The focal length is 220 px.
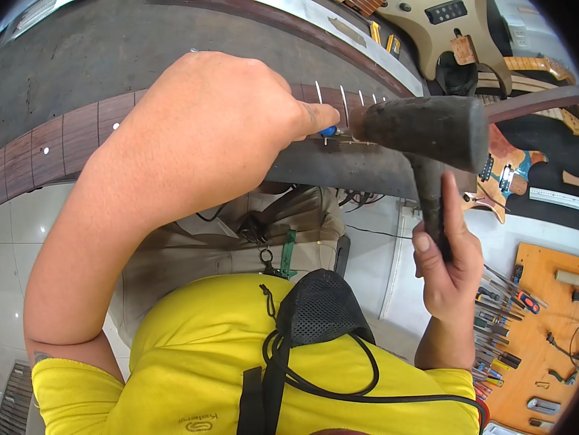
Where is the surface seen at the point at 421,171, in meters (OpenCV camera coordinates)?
(0.093, -0.033, 0.134)

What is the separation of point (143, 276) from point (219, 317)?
0.158 m

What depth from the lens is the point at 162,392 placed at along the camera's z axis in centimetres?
12.9

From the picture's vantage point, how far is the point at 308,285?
0.281 metres

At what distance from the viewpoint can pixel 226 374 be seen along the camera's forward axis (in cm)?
16.7

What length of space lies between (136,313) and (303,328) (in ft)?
0.935

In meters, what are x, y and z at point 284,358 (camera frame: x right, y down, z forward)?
(-0.003, 0.132, 0.179)

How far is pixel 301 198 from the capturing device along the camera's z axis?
570 millimetres

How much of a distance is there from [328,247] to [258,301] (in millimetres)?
280

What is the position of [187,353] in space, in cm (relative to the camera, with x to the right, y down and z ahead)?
(-10.8, 14.5, 18.9)

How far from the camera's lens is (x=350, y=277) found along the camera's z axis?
1053mm

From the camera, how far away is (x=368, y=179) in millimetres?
297

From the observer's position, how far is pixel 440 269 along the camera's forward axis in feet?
0.555

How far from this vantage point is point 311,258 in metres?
0.493

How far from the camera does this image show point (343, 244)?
1.019 metres

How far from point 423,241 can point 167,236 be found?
1.243 feet
